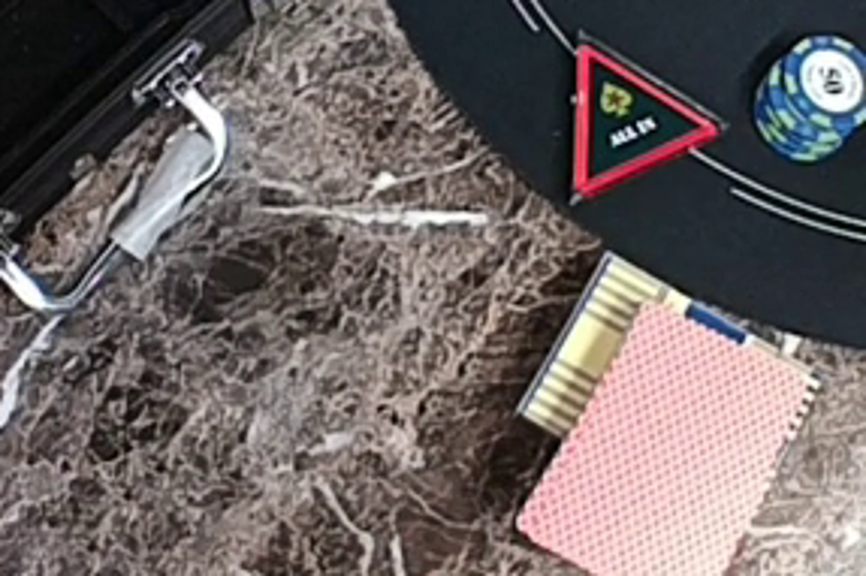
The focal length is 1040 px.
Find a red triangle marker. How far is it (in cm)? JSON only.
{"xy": [638, 125], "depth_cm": 39.2}
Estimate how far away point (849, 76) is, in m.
0.385
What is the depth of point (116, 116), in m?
0.373
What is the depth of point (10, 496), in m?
0.353
